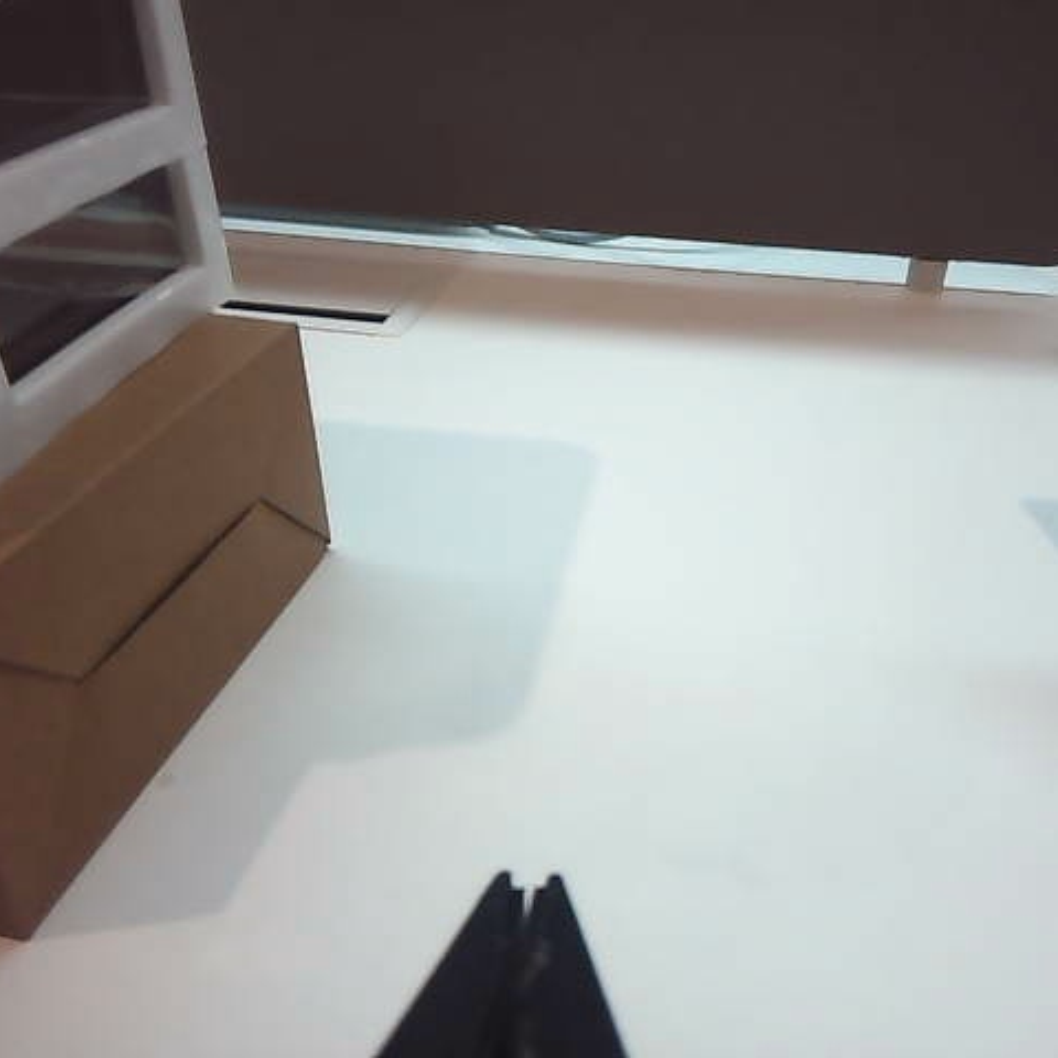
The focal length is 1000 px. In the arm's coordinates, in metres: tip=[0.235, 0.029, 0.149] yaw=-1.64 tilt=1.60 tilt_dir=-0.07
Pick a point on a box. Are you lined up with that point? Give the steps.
Box: pixel (87, 640)
Going straight down, the gripper lands: below the image
Error right in the image ≈ -0.122 m
Error up in the image ≈ 0.134 m
Image right, in the arm's axes = (cos(yaw), sin(yaw)) = (cos(-1.64), sin(-1.64)) = (-0.069, -0.998)
Image up, in the arm's axes = (-sin(yaw), cos(yaw)) = (0.998, -0.069)
Move = error right × image right + error up × image up = -0.122 × (-0.069, -0.998) + 0.134 × (0.998, -0.069) = (0.142, 0.113) m
Target = tip + move = (0.235, 0.029) + (0.142, 0.113) = (0.377, 0.142) m
Length of the move = √(0.142² + 0.113²) = 0.181 m
Lined up (within 0.02 m)? 0.181 ≥ 0.02, so no
